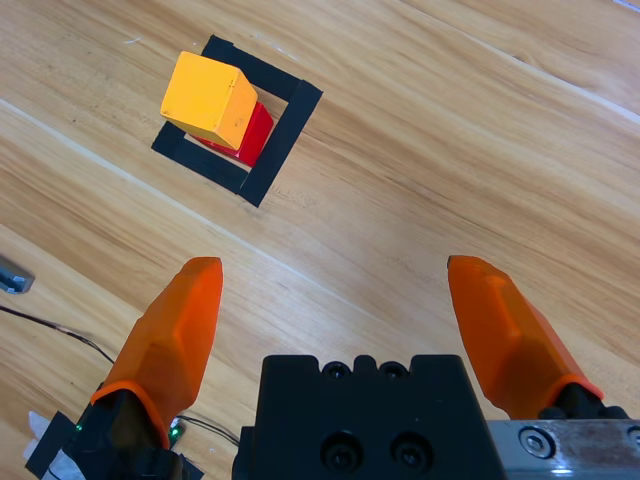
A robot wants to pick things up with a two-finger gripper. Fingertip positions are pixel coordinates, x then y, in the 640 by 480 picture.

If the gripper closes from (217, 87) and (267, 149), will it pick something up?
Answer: No

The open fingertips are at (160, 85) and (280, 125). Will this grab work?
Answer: Yes

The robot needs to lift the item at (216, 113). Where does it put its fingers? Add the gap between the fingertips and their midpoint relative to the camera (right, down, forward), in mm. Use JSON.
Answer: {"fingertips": [[200, 172], [239, 48]], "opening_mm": 85, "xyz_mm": [-66, -90, 256]}

